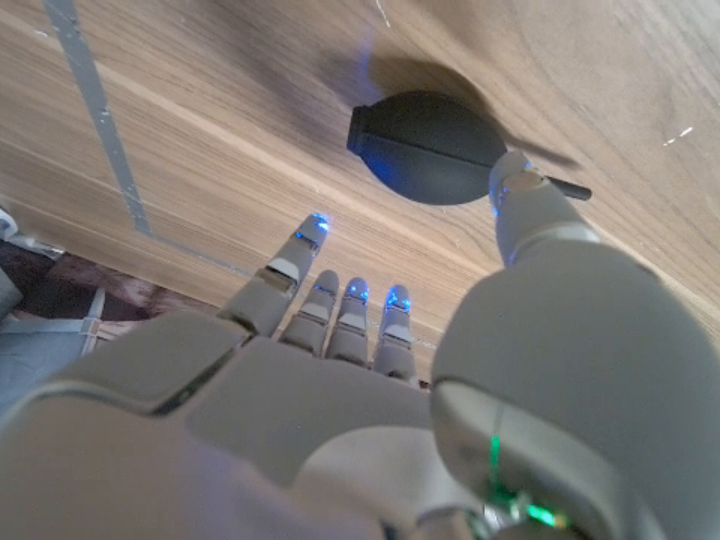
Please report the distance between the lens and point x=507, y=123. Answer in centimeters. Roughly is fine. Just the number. 18
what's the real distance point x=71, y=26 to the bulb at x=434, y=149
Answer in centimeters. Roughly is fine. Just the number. 22
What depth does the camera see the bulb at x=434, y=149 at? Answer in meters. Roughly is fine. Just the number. 0.16
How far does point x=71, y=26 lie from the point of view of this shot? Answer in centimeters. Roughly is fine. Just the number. 21
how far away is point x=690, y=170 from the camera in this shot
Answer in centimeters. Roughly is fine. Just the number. 17
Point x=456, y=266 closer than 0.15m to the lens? no
